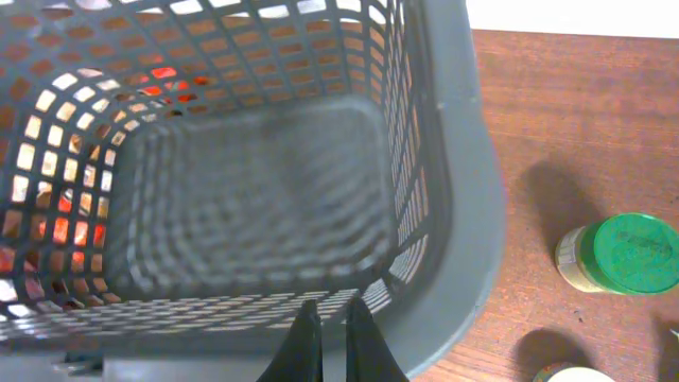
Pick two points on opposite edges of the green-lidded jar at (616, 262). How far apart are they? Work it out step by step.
Actual span: about 6.4 cm
Opposite edges: (616, 215), (616, 293)
Span in pixels = 293 - 215 = 78 px
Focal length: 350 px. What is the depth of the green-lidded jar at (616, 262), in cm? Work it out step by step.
Distance from the camera = focal length * actual span / span in pixels = 350 * 6.4 / 78 = 28.7 cm
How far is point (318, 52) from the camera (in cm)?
35.3
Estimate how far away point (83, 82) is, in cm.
37.7
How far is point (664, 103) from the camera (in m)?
0.385
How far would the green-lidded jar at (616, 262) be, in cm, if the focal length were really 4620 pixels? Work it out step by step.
Distance from the camera = focal length * actual span / span in pixels = 4620 * 6.4 / 78 = 379.1 cm
